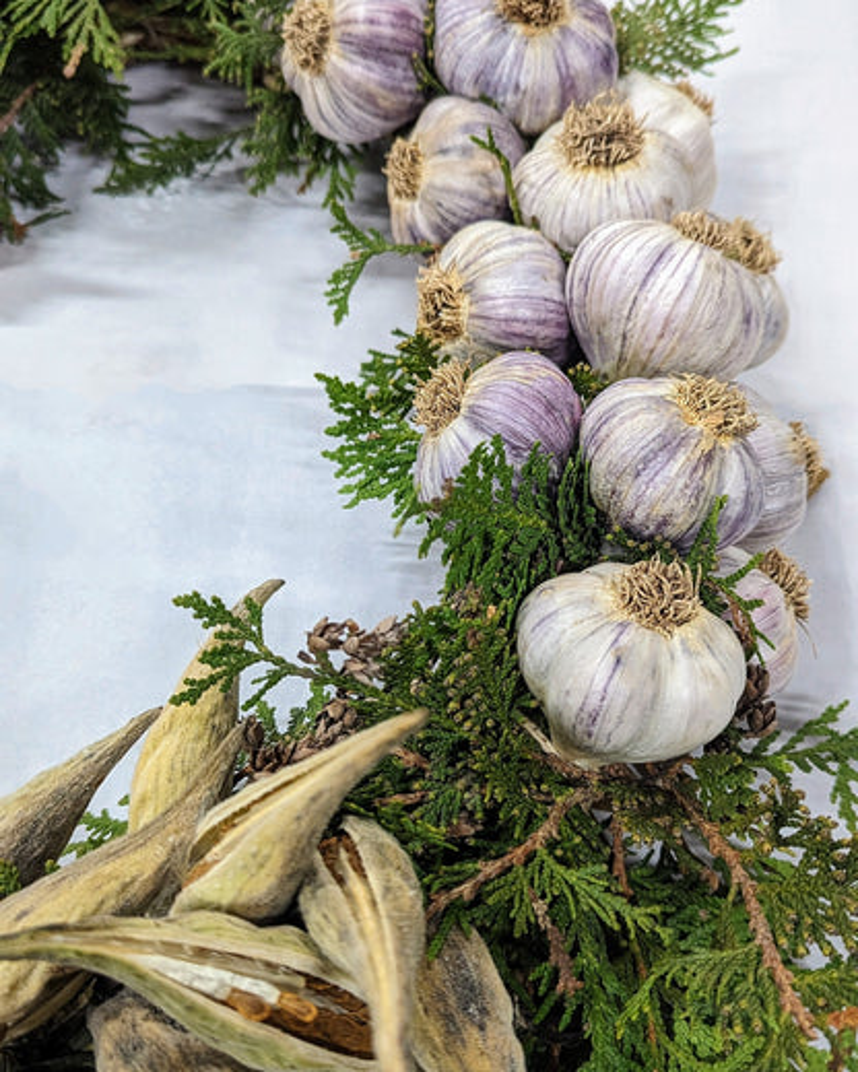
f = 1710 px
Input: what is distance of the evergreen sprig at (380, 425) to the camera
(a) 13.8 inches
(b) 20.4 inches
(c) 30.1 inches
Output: (b) 20.4 inches
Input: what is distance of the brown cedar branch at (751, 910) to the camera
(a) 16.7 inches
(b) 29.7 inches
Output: (a) 16.7 inches
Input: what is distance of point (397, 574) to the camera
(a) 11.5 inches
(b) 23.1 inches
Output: (b) 23.1 inches
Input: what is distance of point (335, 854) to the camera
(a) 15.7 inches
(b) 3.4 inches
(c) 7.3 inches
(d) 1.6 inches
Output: (a) 15.7 inches
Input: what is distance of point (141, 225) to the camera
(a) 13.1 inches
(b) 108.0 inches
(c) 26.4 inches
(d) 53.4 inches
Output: (c) 26.4 inches
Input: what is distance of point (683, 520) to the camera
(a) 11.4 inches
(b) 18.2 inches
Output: (b) 18.2 inches
